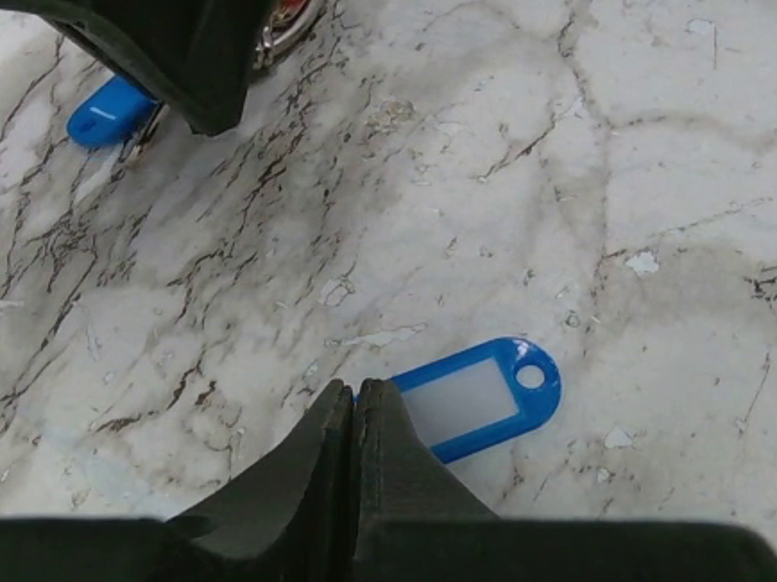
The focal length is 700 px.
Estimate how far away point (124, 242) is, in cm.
18.7
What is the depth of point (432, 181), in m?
0.183
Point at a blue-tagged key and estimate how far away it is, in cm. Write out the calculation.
Position in the image: (487, 394)
Edge pixels: (466, 352), (500, 442)
Size in the image = sqrt((500 - 466)**2 + (442 - 352)**2) = 96 px
True size ~ 2.1 cm
Depth = focal length * true size / size in the image = 700 * 2.1 / 96 = 15.3 cm
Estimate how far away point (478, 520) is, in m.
0.034
